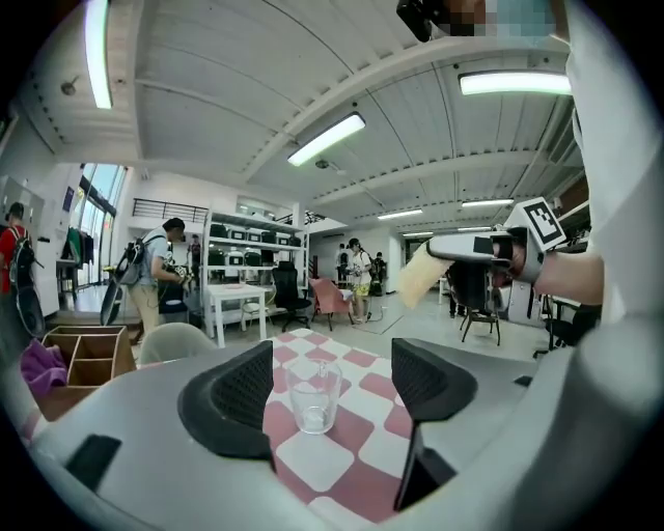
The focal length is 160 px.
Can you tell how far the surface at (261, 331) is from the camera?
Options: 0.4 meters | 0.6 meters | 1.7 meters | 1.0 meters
1.7 meters
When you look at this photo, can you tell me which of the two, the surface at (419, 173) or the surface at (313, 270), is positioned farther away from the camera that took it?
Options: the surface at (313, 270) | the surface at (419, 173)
the surface at (313, 270)
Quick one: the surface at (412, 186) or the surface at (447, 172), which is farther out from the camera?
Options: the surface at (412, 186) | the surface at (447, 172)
the surface at (412, 186)
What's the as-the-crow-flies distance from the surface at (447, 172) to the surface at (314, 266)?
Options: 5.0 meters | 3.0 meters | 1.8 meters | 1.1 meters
5.0 meters
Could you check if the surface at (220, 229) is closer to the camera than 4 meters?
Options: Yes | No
Yes
